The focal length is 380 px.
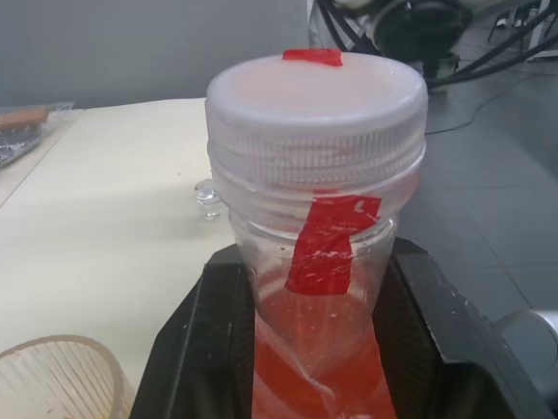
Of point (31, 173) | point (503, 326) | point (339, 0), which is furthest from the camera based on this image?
point (31, 173)

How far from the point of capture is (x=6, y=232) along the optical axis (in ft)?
1.18

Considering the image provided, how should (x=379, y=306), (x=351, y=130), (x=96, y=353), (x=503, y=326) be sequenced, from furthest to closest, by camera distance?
(x=503, y=326) → (x=96, y=353) → (x=379, y=306) → (x=351, y=130)

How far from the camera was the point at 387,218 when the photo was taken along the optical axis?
0.203 feet

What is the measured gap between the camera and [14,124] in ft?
1.68

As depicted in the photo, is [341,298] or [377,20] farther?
[377,20]

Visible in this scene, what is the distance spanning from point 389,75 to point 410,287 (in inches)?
1.46

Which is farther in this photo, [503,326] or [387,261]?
[503,326]

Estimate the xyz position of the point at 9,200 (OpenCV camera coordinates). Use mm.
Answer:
(-295, -9, 404)

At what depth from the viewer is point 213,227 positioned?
1.140 ft

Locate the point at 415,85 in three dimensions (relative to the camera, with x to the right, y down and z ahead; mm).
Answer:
(22, -20, 62)

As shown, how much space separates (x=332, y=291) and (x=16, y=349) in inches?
5.72

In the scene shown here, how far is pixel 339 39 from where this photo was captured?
0.29 metres

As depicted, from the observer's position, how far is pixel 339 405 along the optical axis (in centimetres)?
8.8

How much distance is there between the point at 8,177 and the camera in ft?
1.46

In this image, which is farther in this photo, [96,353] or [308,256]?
[96,353]

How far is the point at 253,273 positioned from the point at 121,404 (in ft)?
0.30

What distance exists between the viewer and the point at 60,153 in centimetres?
49.0

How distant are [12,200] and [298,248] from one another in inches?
17.79

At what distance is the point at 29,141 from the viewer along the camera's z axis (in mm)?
488

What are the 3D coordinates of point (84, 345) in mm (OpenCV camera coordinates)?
(-78, 54, 148)
